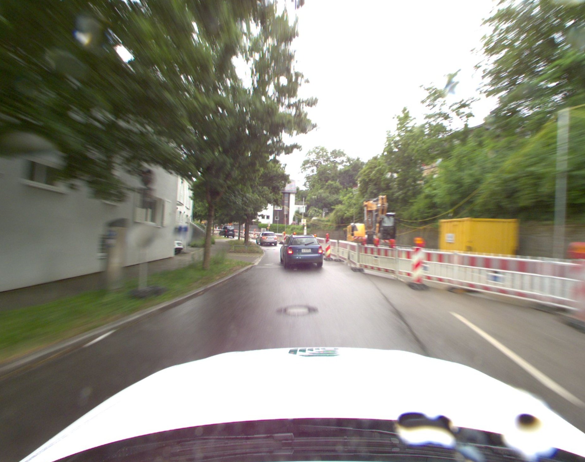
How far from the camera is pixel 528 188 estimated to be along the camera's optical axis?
12210mm

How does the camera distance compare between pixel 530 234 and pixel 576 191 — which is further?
pixel 530 234

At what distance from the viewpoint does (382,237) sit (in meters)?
18.7

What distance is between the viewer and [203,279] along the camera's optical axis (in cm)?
962

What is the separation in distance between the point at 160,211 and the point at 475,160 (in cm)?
1618

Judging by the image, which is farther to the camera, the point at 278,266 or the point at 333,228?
the point at 333,228

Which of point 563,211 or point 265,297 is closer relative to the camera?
point 265,297

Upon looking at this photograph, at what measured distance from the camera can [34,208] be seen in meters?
8.17

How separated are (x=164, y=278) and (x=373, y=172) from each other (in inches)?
931

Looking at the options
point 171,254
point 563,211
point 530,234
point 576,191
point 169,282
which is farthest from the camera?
point 171,254

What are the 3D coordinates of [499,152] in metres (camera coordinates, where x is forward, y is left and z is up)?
(14.95, -10.52, 3.95)

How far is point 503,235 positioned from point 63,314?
14740 mm

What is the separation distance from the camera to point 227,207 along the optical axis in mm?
13677

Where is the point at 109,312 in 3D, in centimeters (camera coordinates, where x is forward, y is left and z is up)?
(584, 333, -147)

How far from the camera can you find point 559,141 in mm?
12044

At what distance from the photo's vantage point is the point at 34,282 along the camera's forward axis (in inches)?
322

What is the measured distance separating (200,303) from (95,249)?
5695 mm

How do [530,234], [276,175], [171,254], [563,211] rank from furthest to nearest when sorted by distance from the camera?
1. [276,175]
2. [171,254]
3. [530,234]
4. [563,211]

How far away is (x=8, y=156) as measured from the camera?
5.87m

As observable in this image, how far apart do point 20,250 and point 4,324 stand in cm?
379

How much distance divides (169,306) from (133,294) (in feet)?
2.86

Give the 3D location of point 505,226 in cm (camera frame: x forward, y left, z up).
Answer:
(1256, -909, 21)

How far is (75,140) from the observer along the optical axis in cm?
468
